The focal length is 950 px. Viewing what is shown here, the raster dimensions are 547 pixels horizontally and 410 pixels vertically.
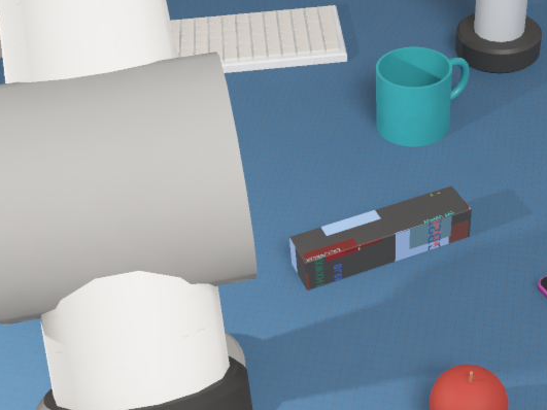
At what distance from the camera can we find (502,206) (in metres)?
1.012

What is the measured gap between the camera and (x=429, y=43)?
1269 mm

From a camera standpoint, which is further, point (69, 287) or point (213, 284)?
point (213, 284)

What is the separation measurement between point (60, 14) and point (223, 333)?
0.405 feet

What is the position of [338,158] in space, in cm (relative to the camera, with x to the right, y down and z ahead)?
(7.5, -5.4, 109.8)

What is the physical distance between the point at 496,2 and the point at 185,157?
944 mm

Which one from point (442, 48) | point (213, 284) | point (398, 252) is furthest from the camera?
point (442, 48)

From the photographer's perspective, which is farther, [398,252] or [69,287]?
[398,252]

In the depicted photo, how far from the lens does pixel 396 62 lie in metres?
1.122

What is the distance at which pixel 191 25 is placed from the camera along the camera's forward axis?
4.325 feet

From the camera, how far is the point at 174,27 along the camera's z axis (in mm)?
1319

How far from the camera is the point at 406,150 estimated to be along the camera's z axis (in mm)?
1098

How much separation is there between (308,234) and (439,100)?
0.245 meters

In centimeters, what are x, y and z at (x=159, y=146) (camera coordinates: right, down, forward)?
(-3.5, -1.8, 29.6)

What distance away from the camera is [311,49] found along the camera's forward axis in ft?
4.110

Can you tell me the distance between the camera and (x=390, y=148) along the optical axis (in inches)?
43.43

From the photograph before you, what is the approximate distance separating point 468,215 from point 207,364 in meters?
0.673

